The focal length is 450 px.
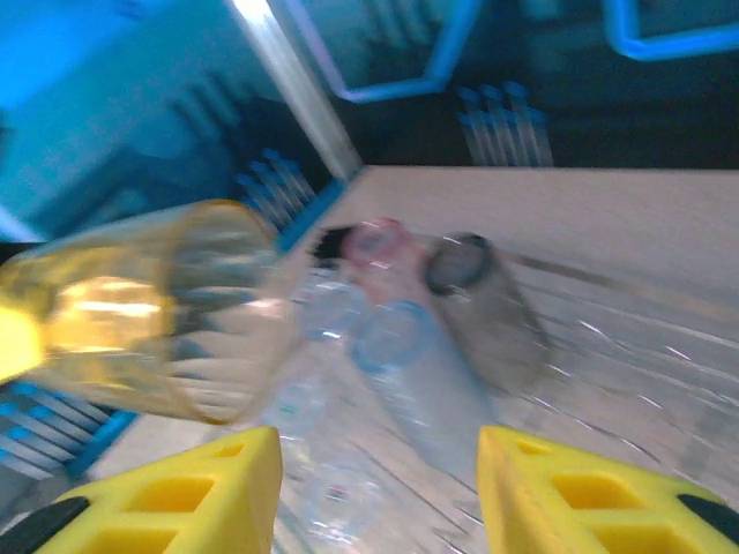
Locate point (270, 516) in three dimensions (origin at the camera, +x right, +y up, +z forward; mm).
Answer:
(-19, -45, 86)

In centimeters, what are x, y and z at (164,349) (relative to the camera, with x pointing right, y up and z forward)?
(-5.4, -1.8, 11.8)

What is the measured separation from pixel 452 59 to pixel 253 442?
64.3cm

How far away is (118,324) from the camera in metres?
0.122

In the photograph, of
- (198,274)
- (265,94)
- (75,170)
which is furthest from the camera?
(265,94)

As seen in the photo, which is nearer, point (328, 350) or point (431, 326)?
point (431, 326)

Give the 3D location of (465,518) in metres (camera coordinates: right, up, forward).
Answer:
(0.079, -0.199, 0.376)

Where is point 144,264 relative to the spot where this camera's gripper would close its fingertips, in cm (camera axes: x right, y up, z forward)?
(-6.2, 3.9, 2.7)

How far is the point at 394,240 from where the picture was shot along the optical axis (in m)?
0.403

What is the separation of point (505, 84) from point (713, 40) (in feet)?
0.746

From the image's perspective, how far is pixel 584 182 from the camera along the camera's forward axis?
593 mm

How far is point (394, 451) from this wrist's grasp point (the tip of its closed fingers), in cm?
38.2

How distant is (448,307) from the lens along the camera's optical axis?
0.338 m

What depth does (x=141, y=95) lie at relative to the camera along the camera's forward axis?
26.56 inches

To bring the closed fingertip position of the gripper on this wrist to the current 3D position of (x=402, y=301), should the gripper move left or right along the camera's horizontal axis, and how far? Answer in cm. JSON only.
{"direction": "right", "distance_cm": 2.2}

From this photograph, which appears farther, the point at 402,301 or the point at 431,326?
the point at 402,301

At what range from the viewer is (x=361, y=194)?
33.46 inches

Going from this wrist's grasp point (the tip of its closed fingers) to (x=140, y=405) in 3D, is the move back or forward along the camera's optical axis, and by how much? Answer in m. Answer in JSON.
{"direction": "forward", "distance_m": 0.041}

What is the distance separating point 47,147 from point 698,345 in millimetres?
793

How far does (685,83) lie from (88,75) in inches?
29.28

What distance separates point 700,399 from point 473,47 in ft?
1.561

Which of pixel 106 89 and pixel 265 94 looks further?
pixel 265 94

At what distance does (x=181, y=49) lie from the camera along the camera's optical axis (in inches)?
27.61

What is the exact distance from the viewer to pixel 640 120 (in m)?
0.518

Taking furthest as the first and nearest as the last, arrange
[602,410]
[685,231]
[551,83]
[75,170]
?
[75,170] → [551,83] → [685,231] → [602,410]

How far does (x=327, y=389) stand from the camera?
1.802 feet

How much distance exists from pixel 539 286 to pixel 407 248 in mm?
193
